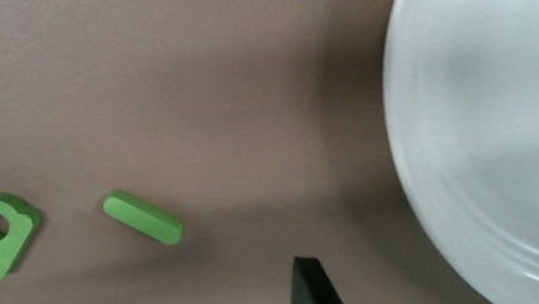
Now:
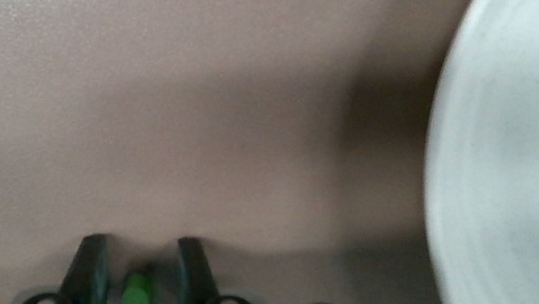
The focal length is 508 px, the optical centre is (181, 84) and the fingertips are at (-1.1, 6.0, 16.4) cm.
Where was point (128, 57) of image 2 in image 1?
[149, 5]
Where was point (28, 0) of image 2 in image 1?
out of view
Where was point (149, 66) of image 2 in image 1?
[166, 12]
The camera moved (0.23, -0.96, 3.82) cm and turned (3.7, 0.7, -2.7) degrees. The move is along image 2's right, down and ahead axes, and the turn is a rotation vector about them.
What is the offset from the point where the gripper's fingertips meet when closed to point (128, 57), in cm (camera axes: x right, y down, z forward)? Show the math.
In image 1: (149, 5)
Lens distortion: small
Without the rotation = (149, 5) rotated by (-3.7, -0.7, 2.7) degrees = (146, 37)
Shift in y = 37 - 57 = -20 px
Pixels from centre = 37 - 84 = -47 px
Depth = (focal length · move down - pixels from centre · move ahead) / shift = (508 · (-0.96) - (-47) · 3.82) / (-20) = (-487.68 - (-179.54)) / (-20) = -308.14 / (-20) = 15.4 cm
Right of the camera = (x - centre x) · depth / focal length = (128 - 181) · 15.4 / 508 = -1.6 cm
Down from the camera = (y - centre y) · depth / focal length = (57 - 84) · 15.4 / 508 = -0.8 cm
From the fingertips = (right, down, depth) - fingertips = (-1.6, -0.8, 15.4) - (-1.1, 6.0, 16.4) = (-0.5, -6.8, -1.0) cm
Would closing now pinch that exact spot? no
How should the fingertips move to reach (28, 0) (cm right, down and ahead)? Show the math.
In image 1: out of view, so can't triangulate
Depth by eye ≈ 15.3 cm
Right of the camera = (x - centre x) · depth / focal length = (28 - 181) · 15.3 / 508 = -4.6 cm
Down from the camera = (y - centre y) · depth / focal length = (0 - 84) · 15.3 / 508 = -2.5 cm
From the fingertips = (right, down, depth) - fingertips = (-4.6, -2.5, 15.3) - (-1.1, 6.0, 16.4) = (-3.5, -8.5, -1.1) cm
Would closing now pinch that exact spot? no
